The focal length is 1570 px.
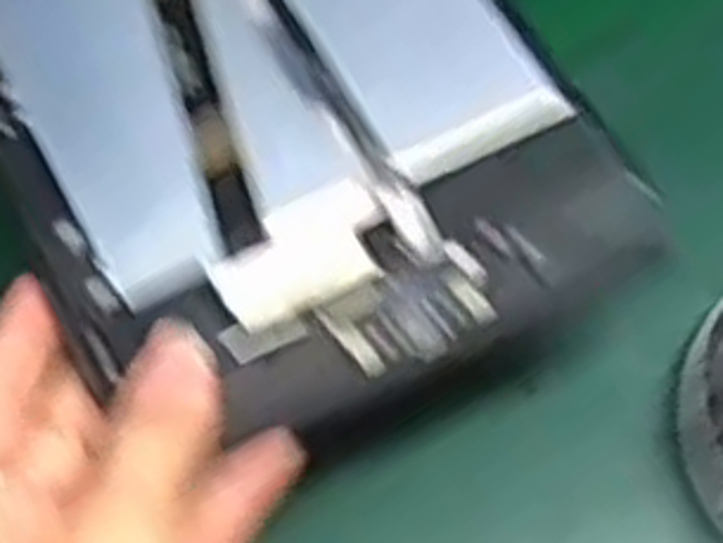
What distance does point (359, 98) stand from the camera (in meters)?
0.431

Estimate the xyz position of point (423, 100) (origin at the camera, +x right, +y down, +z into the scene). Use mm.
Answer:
(17, -47, 433)

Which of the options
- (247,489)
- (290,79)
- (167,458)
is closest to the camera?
(167,458)

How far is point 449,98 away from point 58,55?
0.111 metres

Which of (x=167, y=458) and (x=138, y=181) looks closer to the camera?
(x=167, y=458)

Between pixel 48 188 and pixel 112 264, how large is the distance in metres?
0.032

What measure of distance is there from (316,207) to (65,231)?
0.220ft

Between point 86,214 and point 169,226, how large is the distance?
0.076 ft

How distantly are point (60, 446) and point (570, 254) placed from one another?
13.8 cm

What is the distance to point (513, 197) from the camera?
417 mm

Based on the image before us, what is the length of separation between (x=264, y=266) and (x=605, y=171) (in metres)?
0.093

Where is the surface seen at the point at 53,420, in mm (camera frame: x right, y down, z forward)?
(-79, 38, 398)

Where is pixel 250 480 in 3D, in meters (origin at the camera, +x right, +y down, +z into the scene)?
(-0.028, 0.052, 0.393)

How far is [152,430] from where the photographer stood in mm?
364

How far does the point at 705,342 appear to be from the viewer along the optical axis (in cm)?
46.4

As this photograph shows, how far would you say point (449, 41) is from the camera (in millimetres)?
444

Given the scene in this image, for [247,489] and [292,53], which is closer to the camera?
[247,489]

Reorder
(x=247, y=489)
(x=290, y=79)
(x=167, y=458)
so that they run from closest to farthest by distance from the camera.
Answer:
(x=167, y=458) → (x=247, y=489) → (x=290, y=79)

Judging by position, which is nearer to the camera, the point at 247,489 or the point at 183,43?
the point at 247,489

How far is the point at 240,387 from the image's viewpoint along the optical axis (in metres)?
0.399

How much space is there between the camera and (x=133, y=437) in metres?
0.363

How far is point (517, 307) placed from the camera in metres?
0.398

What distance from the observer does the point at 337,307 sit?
0.400 metres
